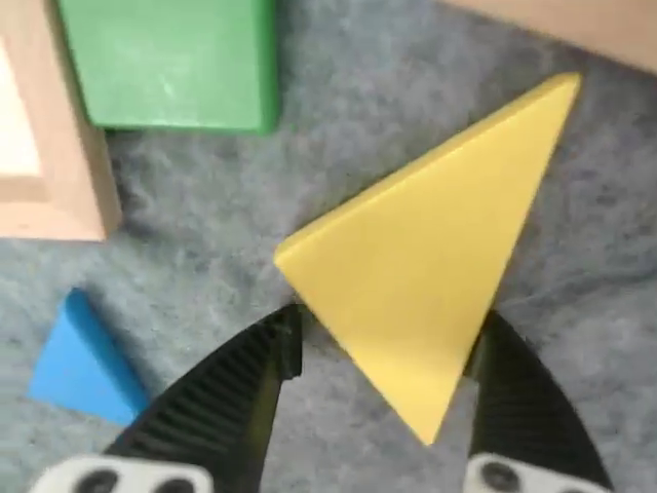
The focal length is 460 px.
**Question:** How far away from the viewer does point x=301, y=367 sit?
(a) 0.115 m
(b) 0.081 m
**Answer:** a

**Question:** Compute the depth of point x=17, y=35 in camera coordinates.
(a) 0.190 m
(b) 0.078 m
(c) 0.122 m
**Answer:** b

**Question:** What's the z-distance of point x=421, y=153 from the camera?
(a) 0.041 m
(b) 0.062 m
(c) 0.094 m
(d) 0.142 m
**Answer:** c

**Question:** What's the depth of point x=217, y=195 in this frame?
(a) 0.170 m
(b) 0.102 m
**Answer:** b

**Question:** what depth is point x=132, y=96 at
(a) 0.085 m
(b) 0.052 m
**Answer:** a

**Question:** From where this photo was taken, how far away is point x=383, y=287?
(a) 0.151 m
(b) 0.219 m
(c) 0.105 m
**Answer:** c

